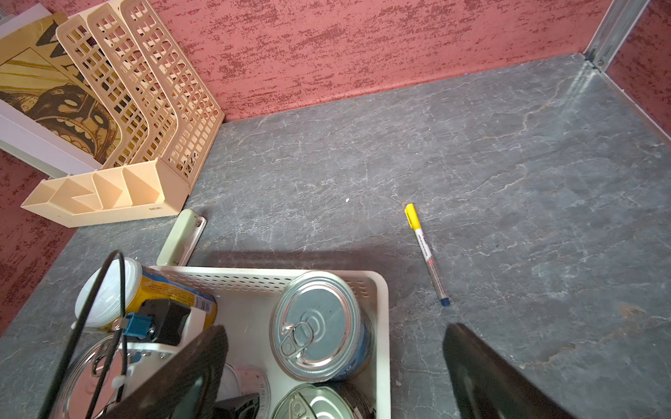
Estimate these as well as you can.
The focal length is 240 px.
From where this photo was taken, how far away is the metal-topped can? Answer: 21.7 centimetres
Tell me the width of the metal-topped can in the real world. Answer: 8.7 centimetres
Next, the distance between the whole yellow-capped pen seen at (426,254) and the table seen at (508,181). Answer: 17.3 centimetres
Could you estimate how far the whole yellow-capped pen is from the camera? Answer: 32.0 centimetres
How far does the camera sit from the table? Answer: 35.5 centimetres
